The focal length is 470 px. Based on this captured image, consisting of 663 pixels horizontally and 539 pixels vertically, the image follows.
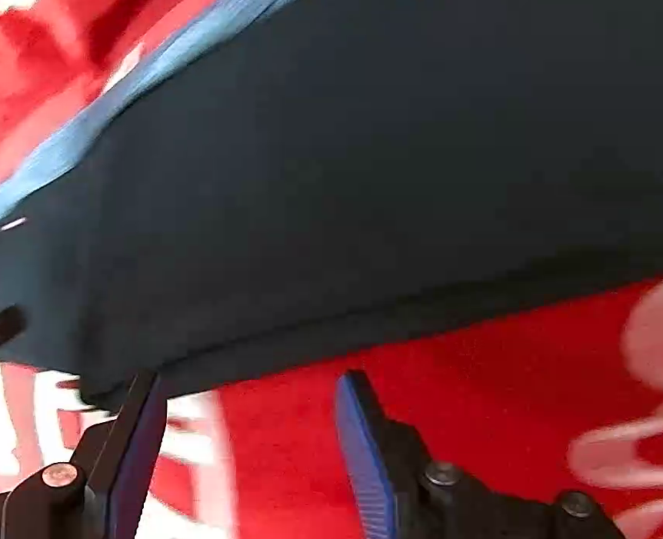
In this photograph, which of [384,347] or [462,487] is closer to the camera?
[462,487]

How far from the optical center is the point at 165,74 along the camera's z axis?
0.696ft

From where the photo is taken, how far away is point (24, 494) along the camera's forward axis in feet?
0.200

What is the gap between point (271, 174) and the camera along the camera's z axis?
0.176 metres

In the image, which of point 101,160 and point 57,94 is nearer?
point 101,160

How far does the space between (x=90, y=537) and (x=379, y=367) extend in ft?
0.364

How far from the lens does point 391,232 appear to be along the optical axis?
151 millimetres

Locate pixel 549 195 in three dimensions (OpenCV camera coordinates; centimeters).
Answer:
(6.4, -2.1, 12.6)

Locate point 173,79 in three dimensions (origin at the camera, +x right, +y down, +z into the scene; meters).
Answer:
(-0.075, -0.093, 0.208)

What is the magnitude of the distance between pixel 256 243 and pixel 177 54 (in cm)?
10.7

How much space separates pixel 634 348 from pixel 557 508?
68 millimetres

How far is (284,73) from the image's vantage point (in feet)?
0.564

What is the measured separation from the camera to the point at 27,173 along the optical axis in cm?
32.5

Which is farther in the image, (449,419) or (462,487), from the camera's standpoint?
(449,419)

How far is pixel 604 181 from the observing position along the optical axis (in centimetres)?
11.7

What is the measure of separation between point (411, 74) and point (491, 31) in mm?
31

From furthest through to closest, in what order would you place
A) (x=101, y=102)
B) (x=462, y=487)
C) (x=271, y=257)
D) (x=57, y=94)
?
1. (x=57, y=94)
2. (x=101, y=102)
3. (x=271, y=257)
4. (x=462, y=487)

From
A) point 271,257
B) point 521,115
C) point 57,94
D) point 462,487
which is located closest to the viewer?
point 462,487

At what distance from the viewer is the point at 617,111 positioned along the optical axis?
11.3cm

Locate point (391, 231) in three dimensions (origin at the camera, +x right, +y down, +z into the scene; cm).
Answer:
(1.9, -1.2, 15.1)

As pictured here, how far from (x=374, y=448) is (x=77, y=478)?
0.055m

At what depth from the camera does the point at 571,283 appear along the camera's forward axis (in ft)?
0.407

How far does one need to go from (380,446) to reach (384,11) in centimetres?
13.9
